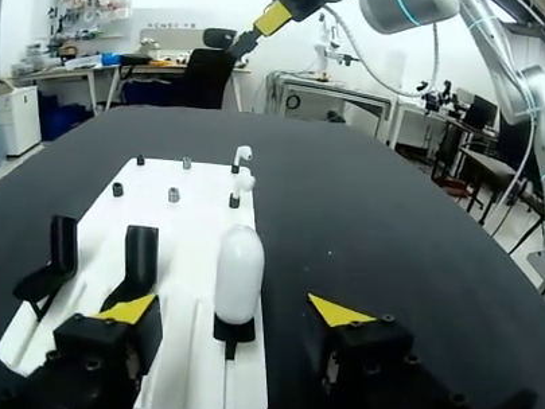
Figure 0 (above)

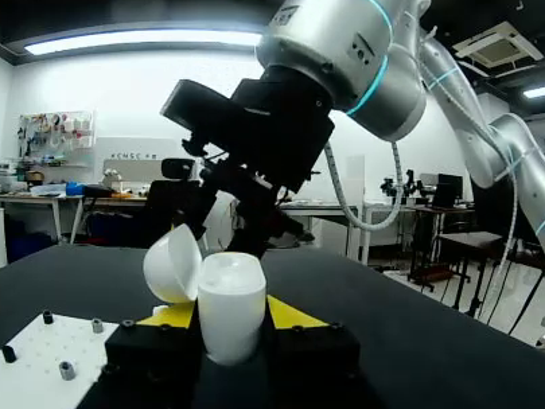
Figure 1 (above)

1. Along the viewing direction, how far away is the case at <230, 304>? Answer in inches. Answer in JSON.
{"value_in": 4.2}
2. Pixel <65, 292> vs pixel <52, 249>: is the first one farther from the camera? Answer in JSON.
{"value": false}
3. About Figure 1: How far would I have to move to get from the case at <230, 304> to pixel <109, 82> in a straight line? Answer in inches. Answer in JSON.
{"value_in": 137.4}
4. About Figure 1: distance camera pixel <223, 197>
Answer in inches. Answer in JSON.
{"value_in": 116.9}
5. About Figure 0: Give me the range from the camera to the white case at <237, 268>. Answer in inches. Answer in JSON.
{"value_in": 5.1}
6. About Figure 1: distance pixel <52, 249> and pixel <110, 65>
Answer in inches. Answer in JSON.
{"value_in": 123.5}
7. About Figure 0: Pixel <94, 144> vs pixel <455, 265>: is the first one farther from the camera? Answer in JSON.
{"value": true}
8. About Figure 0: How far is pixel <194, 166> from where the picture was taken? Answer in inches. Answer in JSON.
{"value_in": 13.5}
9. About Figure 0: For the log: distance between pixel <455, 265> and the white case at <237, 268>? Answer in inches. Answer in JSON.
{"value_in": 10.2}
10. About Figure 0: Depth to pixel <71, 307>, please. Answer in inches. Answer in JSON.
{"value_in": 5.4}
